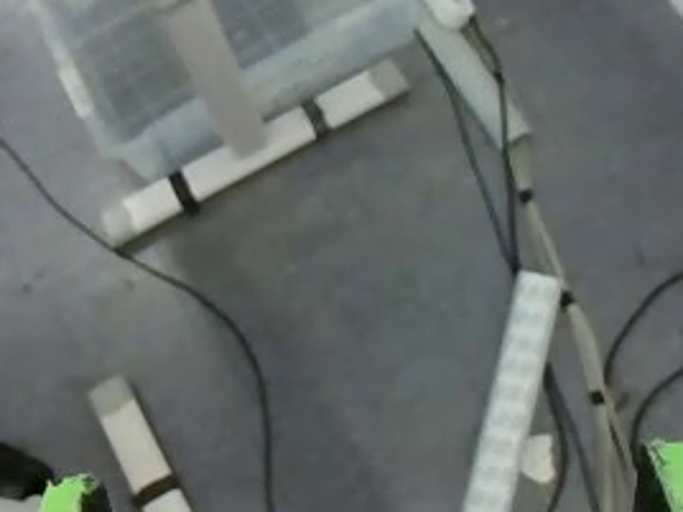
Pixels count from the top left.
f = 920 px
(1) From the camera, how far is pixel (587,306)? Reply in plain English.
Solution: The estimated depth of pixel (587,306) from the camera is 1243 mm.
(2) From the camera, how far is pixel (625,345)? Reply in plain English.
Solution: The estimated depth of pixel (625,345) from the camera is 1219 mm.
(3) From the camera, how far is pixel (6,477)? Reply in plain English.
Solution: The estimated depth of pixel (6,477) from the camera is 1262 mm.
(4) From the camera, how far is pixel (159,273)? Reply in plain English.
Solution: The estimated depth of pixel (159,273) from the camera is 1353 mm.
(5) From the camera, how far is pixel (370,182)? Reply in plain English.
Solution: The estimated depth of pixel (370,182) from the camera is 1349 mm.
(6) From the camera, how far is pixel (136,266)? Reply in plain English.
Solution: The estimated depth of pixel (136,266) from the camera is 1362 mm.
